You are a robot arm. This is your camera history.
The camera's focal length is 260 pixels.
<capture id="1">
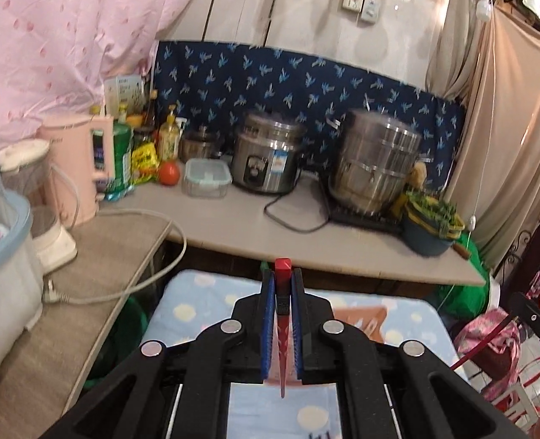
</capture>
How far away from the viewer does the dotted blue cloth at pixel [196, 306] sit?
Roughly 49.8 cm.
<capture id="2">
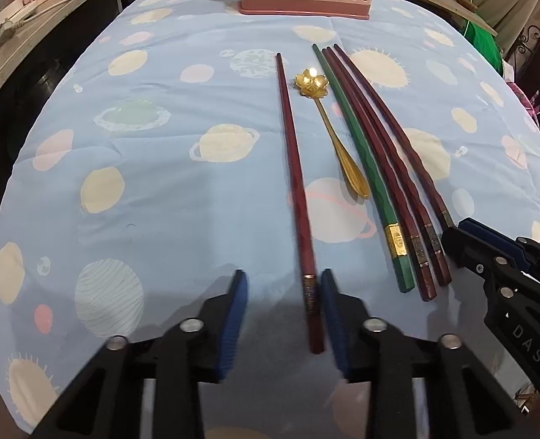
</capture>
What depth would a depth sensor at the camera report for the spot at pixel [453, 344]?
I'd estimate 6.0 cm.
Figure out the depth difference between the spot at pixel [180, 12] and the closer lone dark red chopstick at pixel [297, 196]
10.9 cm more distance.
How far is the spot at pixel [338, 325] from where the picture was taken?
Depth: 8.3 cm.
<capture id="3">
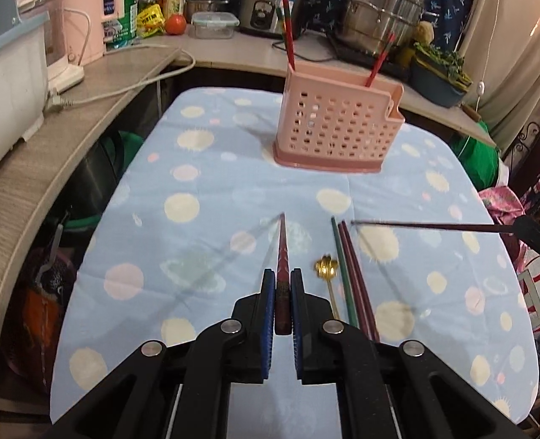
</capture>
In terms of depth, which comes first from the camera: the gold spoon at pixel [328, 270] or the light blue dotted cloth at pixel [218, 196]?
It's the gold spoon.
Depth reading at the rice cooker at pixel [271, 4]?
The depth is 62.1 cm.
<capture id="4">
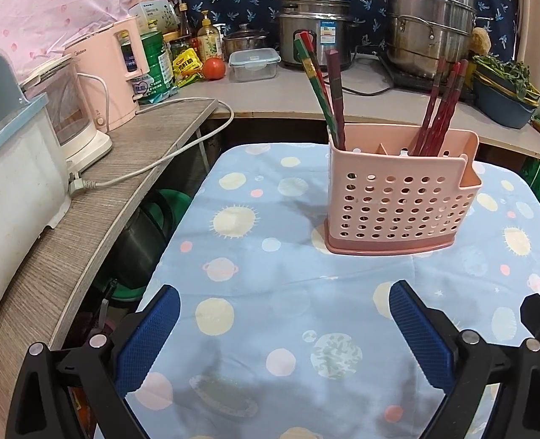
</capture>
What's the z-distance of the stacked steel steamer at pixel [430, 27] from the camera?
I'd say 43.5 cm.
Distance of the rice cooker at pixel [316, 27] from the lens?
59.2 cm from the camera.
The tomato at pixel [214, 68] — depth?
Looks like 69.4 cm.
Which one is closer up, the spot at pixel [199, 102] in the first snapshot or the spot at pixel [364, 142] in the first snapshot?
It looks like the spot at pixel [364, 142] in the first snapshot is nearer.
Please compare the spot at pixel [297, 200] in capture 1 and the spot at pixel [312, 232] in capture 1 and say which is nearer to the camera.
Looks like the spot at pixel [312, 232] in capture 1.
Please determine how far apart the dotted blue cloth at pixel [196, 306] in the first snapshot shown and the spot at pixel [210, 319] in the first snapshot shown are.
Estimated: 4.2 cm.
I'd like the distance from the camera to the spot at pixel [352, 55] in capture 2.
About 21.7 cm from the camera.
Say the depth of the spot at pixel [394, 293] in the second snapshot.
About 12.9 cm from the camera.
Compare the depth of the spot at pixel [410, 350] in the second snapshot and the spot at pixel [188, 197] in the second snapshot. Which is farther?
The spot at pixel [188, 197] in the second snapshot is the farther one.
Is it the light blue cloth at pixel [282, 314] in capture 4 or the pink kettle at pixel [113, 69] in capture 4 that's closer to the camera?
The light blue cloth is in front.
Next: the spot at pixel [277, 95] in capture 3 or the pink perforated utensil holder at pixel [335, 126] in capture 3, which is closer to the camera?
Should be the pink perforated utensil holder at pixel [335, 126] in capture 3.
